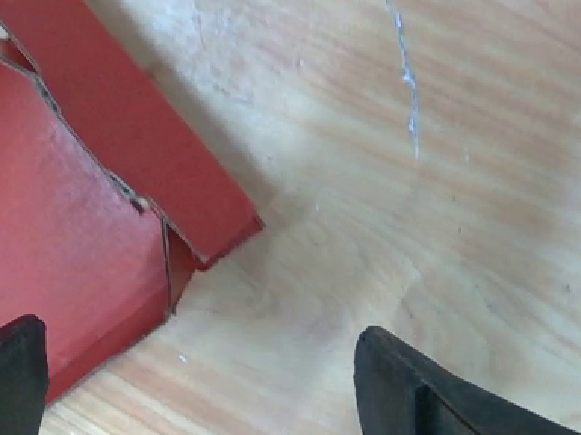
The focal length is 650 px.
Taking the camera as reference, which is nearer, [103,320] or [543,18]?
[543,18]

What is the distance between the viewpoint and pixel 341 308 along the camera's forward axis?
0.168 meters

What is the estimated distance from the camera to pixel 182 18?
0.506 feet

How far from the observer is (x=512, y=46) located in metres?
0.143

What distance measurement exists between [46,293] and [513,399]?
0.430ft

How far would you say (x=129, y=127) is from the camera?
0.140 m

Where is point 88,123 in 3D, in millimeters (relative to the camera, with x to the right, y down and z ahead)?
(-43, -20, 134)

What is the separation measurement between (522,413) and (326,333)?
8.1cm

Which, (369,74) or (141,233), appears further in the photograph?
(141,233)

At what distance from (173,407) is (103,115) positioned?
0.307ft

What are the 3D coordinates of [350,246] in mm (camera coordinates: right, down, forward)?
(14, 8, 163)

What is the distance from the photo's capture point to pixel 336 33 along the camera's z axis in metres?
0.149

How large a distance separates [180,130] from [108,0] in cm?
3.9

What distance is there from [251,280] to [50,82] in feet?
0.232

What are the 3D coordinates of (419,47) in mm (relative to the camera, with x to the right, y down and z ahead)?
(27, -37, 146)

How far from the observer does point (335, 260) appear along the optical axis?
0.164m

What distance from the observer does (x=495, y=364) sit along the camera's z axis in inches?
6.46

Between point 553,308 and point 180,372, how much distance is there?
0.099 metres

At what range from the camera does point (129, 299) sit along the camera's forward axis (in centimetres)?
17.9

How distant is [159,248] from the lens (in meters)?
0.173

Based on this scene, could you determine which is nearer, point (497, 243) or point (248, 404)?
point (497, 243)
